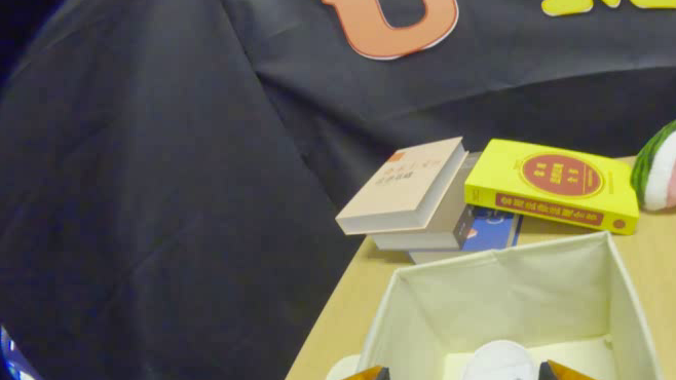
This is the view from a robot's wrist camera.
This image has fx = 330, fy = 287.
Input: the depth at the yellow book seen at x=556, y=185?
Output: 395 millimetres.
Input: Need to know if pixel x=195, y=323 is further from the camera than the open cream fabric storage box seen at x=416, y=310. Reply YES or NO.
Output: YES.
Input: From the camera, how far is pixel x=252, y=364?
Output: 750 millimetres.
